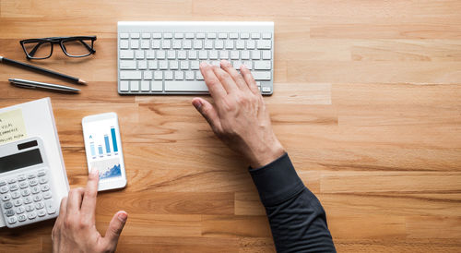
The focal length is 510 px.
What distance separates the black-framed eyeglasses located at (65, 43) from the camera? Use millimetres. 945mm.
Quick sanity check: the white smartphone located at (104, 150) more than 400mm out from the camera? Yes.
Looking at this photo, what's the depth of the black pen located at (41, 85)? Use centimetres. 93.7cm.
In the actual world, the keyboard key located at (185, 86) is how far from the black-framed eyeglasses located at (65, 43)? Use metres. 0.240m.
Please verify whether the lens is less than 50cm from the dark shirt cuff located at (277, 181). No.
